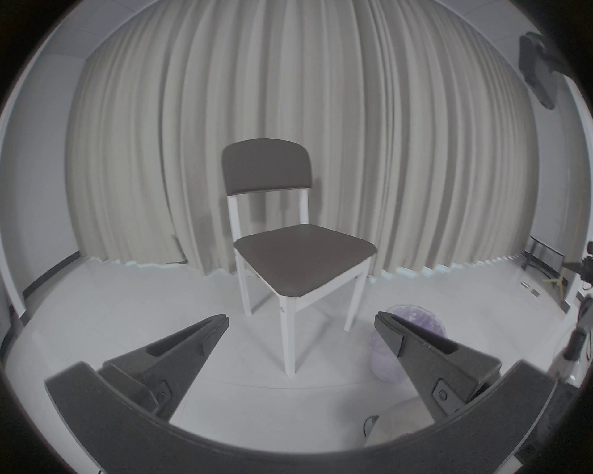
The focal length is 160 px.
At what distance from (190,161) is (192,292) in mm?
805

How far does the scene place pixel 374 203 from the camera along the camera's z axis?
85.5 centimetres

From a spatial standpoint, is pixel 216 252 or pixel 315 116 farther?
pixel 216 252

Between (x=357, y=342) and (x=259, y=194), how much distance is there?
918 millimetres

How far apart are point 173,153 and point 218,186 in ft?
1.315

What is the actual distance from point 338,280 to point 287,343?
0.724ft

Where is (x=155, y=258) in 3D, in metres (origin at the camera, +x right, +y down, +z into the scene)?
(-1.210, 0.171, 1.076)

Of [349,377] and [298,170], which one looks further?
[298,170]

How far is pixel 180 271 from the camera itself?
107.2cm

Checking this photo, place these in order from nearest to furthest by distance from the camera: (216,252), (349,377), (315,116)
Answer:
(349,377)
(315,116)
(216,252)

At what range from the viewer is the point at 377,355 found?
0.380 meters

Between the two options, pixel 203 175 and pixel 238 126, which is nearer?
pixel 238 126

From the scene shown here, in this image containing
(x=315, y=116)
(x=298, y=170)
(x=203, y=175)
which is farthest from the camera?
(x=203, y=175)

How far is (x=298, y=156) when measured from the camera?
0.639m

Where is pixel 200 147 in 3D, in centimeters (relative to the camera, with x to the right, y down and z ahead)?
(-59.3, -55.6, 80.5)

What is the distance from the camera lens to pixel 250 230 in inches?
36.00

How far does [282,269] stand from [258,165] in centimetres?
40.1

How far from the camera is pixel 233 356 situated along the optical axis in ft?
1.720

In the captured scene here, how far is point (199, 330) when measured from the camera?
6.7 cm

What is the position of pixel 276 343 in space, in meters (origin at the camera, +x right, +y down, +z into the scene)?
(-0.087, 0.452, 0.604)

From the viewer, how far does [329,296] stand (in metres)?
0.902

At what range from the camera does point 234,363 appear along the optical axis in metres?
0.499

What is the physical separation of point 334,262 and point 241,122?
2.853 feet
